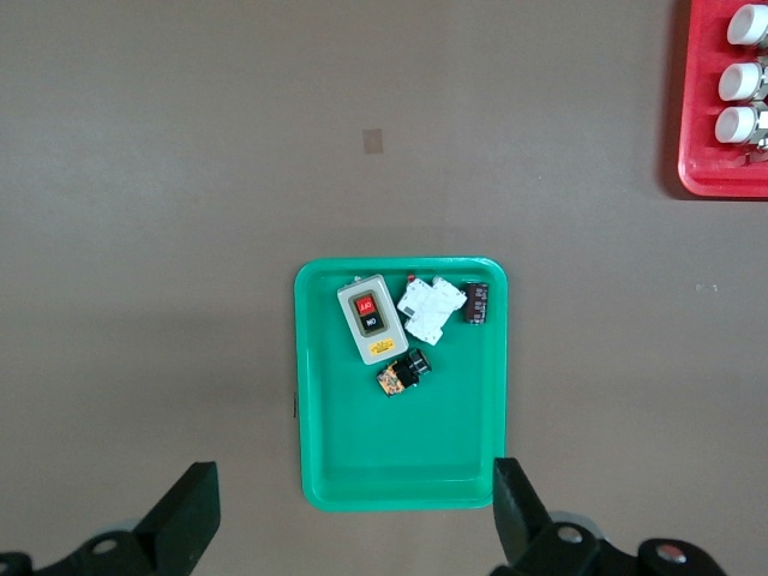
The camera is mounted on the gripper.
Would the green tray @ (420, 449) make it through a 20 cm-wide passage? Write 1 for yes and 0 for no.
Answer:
0
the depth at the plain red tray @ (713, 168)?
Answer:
Maybe 58.5 cm.
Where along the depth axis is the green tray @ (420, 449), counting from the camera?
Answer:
It's roughly 62.7 cm from the lens.
